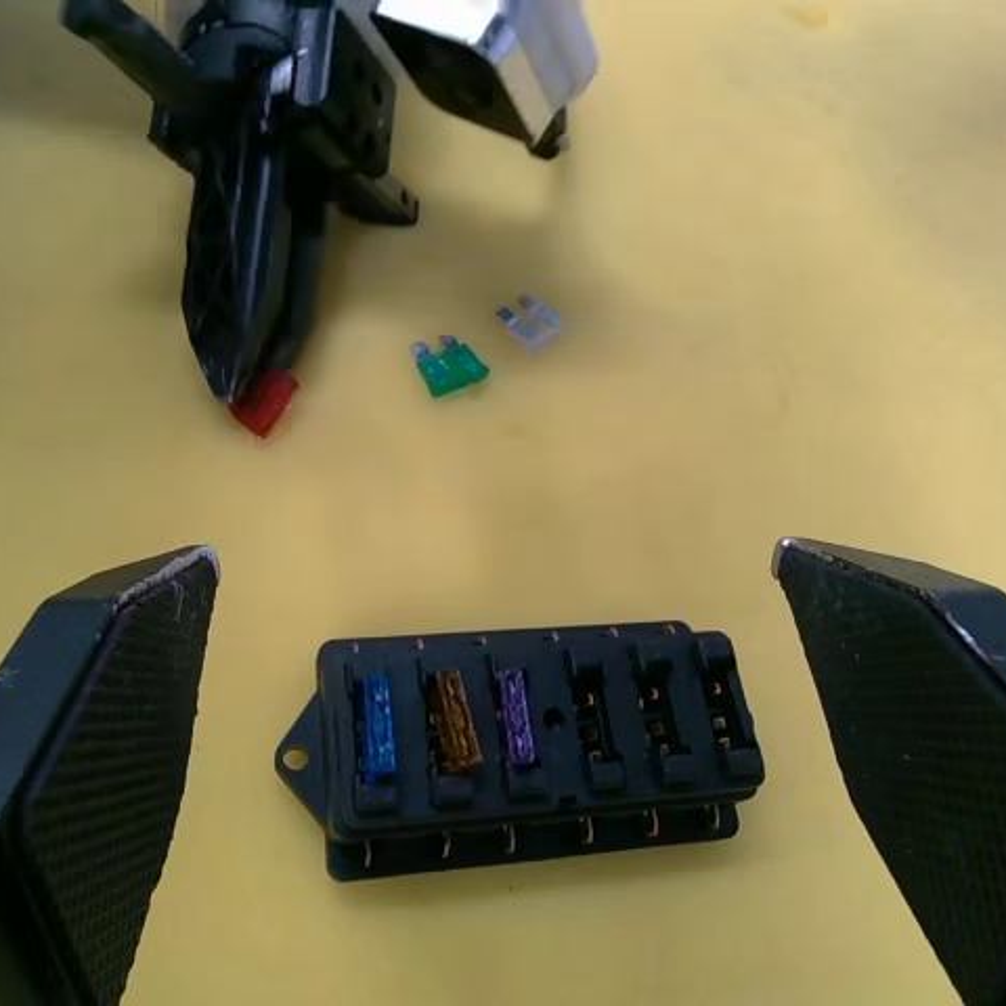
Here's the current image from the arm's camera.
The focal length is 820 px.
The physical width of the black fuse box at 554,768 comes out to 49 mm.
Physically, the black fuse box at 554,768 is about 103 mm in length.
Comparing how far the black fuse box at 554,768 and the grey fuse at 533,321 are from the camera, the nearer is the black fuse box.
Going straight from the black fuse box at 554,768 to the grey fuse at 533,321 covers 144 mm.
